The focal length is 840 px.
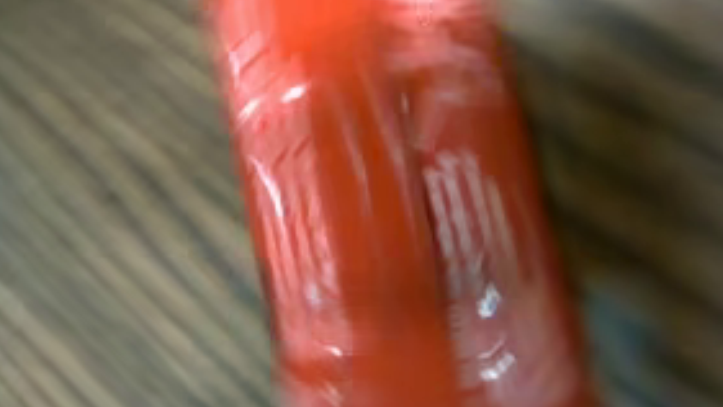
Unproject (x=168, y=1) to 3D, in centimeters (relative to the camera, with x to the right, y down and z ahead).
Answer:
(-2.5, -2.6, 10.5)

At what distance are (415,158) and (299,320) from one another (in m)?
0.020

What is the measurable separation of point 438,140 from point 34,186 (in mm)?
59

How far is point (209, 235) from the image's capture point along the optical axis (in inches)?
3.95

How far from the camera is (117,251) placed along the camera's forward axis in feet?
0.344

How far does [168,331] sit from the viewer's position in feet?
0.332

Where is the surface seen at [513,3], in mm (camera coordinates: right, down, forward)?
(15, -20, 91)

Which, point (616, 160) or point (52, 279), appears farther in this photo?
point (52, 279)

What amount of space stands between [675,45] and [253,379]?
0.055 metres

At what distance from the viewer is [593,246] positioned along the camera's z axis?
0.282 feet

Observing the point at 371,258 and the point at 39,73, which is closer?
the point at 371,258

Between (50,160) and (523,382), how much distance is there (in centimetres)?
6.8

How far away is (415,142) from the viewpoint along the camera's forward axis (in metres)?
0.083

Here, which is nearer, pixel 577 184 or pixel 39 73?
pixel 577 184

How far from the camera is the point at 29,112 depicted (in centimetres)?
11.2

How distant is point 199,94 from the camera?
4.03 inches

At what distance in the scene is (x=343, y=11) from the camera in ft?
0.277

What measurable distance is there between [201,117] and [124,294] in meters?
0.025

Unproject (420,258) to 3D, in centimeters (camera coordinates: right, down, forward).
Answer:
(0.5, 0.5, 8.2)

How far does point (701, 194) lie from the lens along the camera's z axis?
8.4cm

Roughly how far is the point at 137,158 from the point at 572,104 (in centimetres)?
5.2
